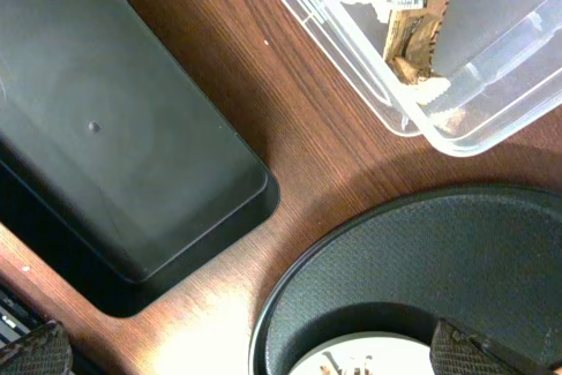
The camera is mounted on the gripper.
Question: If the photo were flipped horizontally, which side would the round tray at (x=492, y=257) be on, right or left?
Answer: Left.

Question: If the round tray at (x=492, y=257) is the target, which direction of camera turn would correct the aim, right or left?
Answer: Right.

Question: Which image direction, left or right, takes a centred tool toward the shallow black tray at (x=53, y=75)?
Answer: Left.

